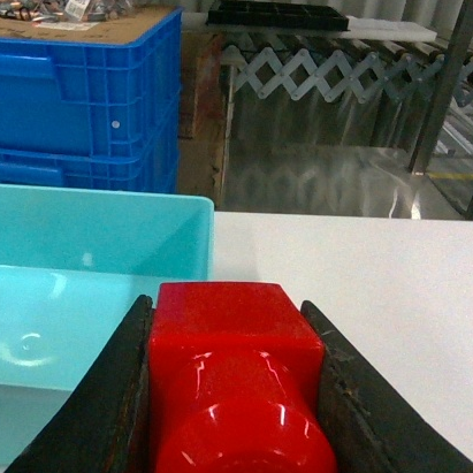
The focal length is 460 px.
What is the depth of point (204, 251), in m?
0.412
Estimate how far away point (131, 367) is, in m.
0.076
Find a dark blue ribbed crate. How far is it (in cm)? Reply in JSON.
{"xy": [68, 98], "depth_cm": 62.5}
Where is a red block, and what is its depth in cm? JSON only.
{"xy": [234, 351], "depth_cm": 8.2}
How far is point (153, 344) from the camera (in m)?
0.082
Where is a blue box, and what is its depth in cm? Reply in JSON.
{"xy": [39, 268], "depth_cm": 50.9}
